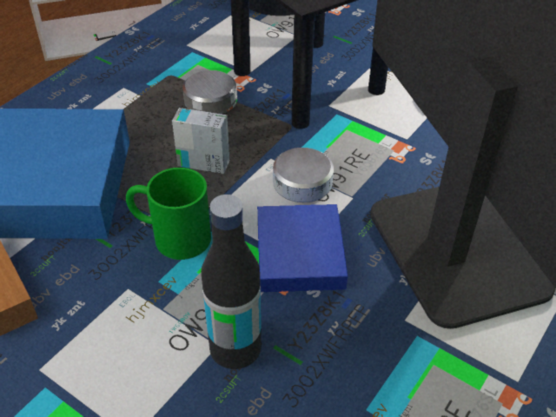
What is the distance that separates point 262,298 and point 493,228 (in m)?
0.33

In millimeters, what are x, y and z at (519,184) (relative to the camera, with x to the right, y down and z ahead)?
(253, -25, 743)

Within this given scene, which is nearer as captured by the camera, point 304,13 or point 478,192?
point 478,192

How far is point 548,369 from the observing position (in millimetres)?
799

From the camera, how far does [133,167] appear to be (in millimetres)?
1032

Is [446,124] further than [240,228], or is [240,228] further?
[446,124]

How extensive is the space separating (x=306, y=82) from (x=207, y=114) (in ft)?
0.52

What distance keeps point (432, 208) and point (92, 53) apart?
662 millimetres

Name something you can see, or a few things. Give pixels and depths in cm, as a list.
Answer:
- box (201, 140): 98.6 cm
- monitor (479, 155): 75.9 cm

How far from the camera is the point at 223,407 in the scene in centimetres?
76.3

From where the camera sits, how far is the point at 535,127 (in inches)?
27.30

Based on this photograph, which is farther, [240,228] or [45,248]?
[45,248]

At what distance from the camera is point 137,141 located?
107.4 cm

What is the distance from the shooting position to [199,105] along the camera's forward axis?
1098 mm

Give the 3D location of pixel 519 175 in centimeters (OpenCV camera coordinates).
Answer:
(25.2, -3.5, 73.8)

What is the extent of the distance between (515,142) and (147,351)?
466mm

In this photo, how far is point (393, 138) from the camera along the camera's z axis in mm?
1083

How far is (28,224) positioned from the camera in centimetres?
91.3
